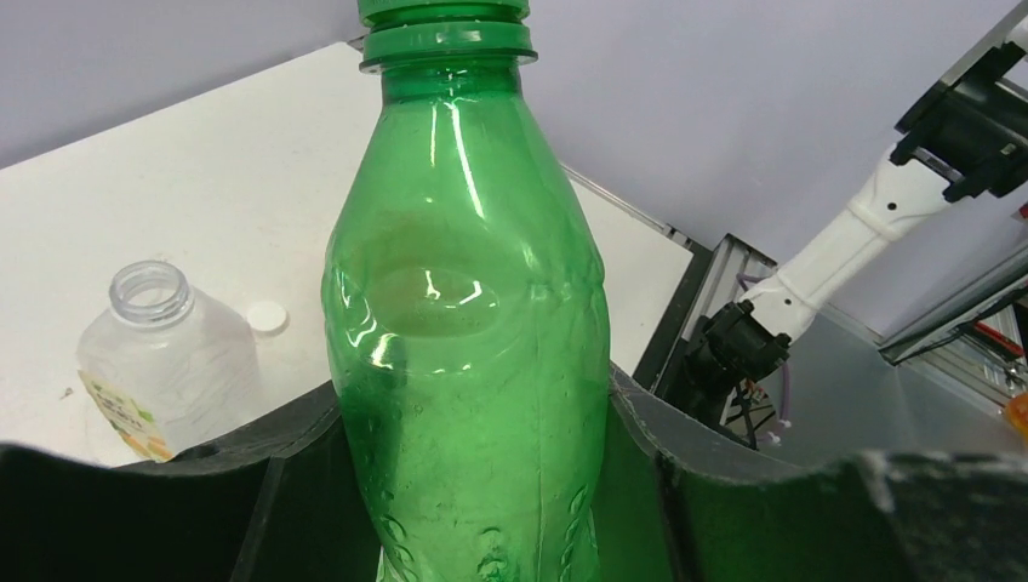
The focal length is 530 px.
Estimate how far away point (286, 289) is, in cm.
57.1
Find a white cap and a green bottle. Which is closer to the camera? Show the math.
White cap: pixel (266, 314), depth ≈ 54.0 cm
Green bottle: pixel (466, 302), depth ≈ 8.4 cm
Compare the depths: 8.4 < 54.0
Answer: green bottle
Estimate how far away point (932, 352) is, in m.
0.833
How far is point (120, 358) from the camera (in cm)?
29.3
